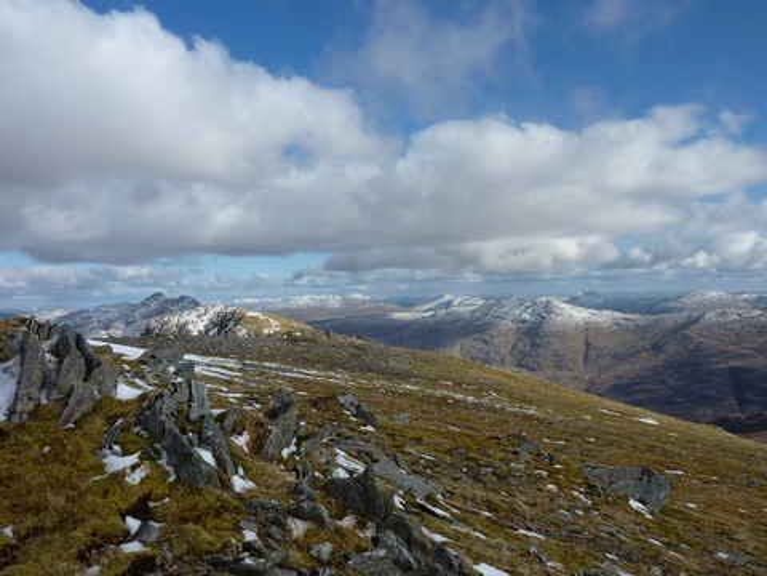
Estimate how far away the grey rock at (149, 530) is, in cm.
385.0
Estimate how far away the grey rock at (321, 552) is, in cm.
395.0
